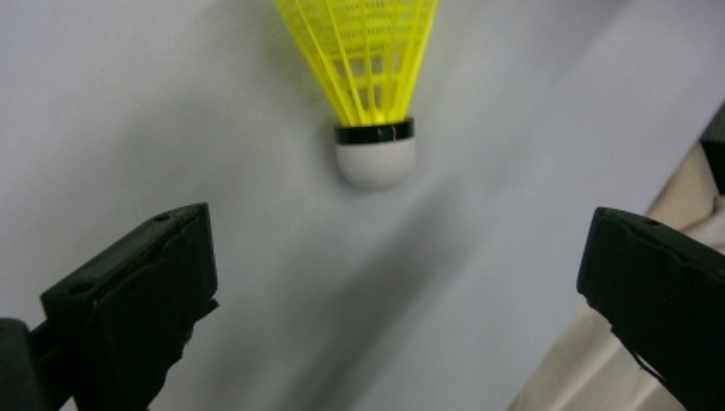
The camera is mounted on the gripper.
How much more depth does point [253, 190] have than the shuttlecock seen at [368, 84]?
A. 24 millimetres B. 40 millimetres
A

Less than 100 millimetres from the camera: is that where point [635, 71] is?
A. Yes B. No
B

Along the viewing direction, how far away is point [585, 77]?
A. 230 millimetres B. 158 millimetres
B

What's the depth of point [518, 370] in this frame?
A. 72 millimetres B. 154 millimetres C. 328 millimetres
B

